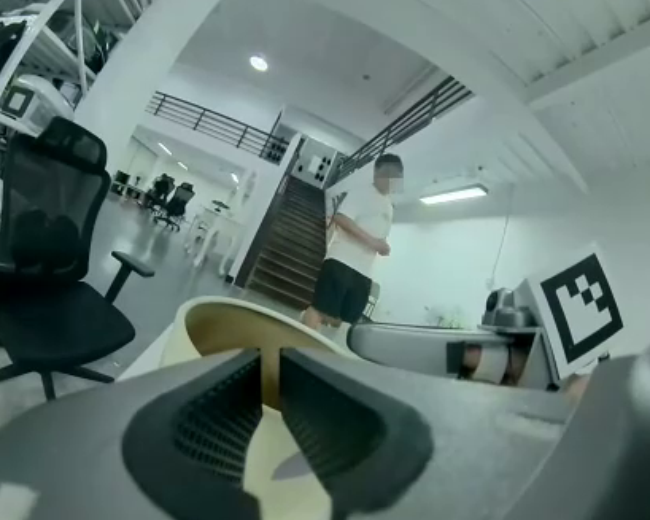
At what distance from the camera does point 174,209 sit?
166.18 inches

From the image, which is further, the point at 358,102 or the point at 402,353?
the point at 358,102

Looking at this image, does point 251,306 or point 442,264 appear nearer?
point 251,306

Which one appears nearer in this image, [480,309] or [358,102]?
[480,309]

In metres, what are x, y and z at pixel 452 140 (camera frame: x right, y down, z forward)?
(1.461, -1.259, 2.426)

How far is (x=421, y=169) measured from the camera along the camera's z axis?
3.275 metres

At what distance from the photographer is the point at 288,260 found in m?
3.552

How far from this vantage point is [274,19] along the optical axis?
11.702ft

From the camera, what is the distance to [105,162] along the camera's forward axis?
2.377 ft

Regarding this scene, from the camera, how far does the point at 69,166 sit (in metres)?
0.590

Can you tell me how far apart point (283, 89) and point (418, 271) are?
5.629m

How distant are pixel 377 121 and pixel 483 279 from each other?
4.935 meters

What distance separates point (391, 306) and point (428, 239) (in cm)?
120.9

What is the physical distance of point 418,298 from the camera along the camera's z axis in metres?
3.585

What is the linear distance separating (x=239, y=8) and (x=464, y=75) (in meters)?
5.208

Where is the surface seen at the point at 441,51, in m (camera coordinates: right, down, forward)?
(0.878, -1.361, 1.275)

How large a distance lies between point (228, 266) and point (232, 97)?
514.3cm

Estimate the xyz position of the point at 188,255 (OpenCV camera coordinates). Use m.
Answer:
(-1.847, -0.033, 2.921)

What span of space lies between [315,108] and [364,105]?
1304 mm

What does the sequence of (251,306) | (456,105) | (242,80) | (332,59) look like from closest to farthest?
(251,306) < (456,105) < (332,59) < (242,80)

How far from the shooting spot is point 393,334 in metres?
0.165

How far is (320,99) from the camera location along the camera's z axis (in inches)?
219.42

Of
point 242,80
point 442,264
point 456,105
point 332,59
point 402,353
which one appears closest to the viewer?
point 402,353
